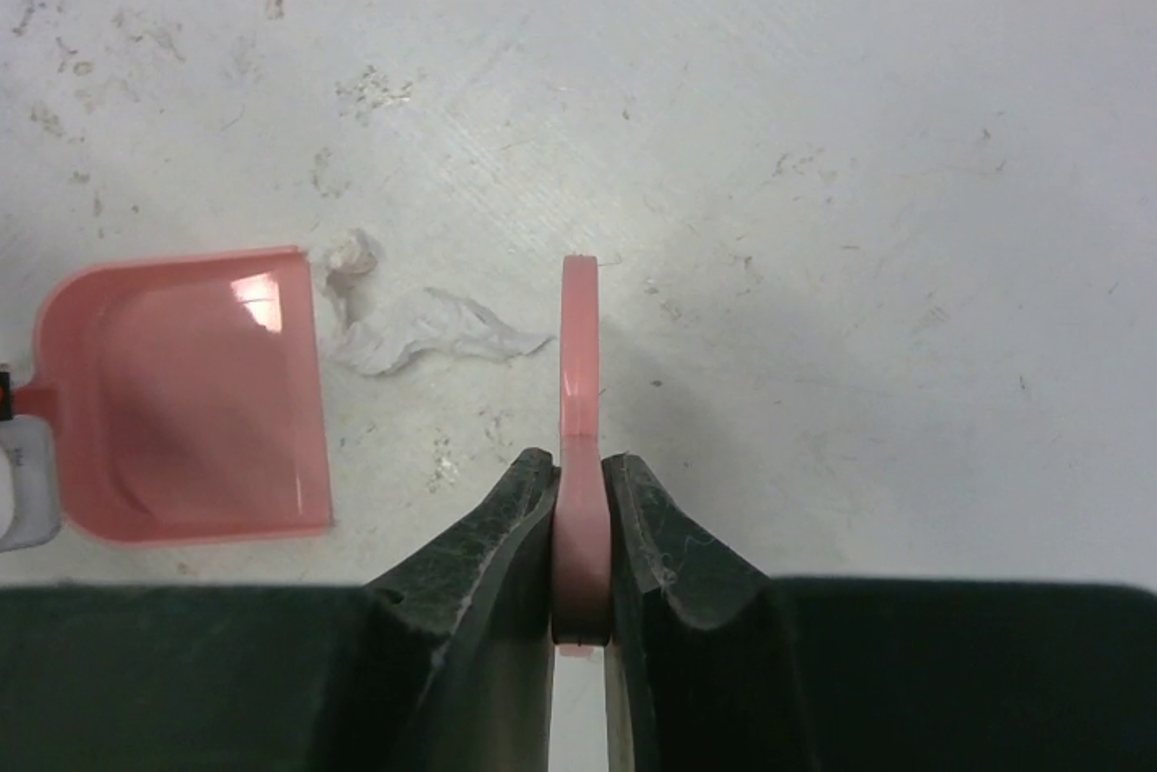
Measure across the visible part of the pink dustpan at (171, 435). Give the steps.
True size ≈ 14.7 cm
Opposite edges: (155, 261), (182, 542)
Apparent size = sqrt((182 - 155)^2 + (542 - 261)^2) = 282 px
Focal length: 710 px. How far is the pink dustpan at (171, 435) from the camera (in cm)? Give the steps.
Depth = focal length * true size / apparent size = 710 * 14.7 / 282 = 37.0 cm
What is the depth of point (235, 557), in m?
0.367
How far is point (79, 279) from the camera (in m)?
0.364
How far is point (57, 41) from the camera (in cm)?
35.9
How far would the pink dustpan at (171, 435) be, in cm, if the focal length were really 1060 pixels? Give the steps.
Depth = focal length * true size / apparent size = 1060 * 14.7 / 282 = 55.3 cm
